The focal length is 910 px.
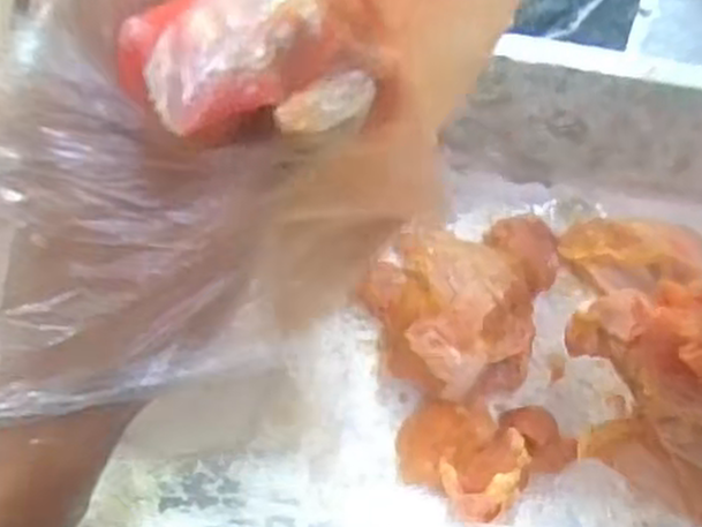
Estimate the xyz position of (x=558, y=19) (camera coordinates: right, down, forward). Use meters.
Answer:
(0.152, -0.175, 0.668)

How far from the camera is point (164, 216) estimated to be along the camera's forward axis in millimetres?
234

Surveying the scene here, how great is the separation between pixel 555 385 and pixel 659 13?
285mm

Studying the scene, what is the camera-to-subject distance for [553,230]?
0.631m

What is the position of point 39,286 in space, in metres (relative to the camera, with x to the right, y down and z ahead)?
(-0.074, 0.007, 0.233)

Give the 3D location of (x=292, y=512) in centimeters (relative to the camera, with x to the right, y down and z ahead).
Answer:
(-3.8, 16.4, 59.4)

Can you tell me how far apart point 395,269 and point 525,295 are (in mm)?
89

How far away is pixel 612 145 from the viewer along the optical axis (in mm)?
572

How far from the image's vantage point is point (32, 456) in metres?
0.238

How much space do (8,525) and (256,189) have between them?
106 mm

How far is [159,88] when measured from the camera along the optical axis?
21.5 centimetres

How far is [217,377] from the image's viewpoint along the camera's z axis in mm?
246

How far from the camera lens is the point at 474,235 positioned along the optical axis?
25.02 inches

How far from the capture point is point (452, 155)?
2.054 feet

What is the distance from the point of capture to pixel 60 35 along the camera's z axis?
0.756 ft
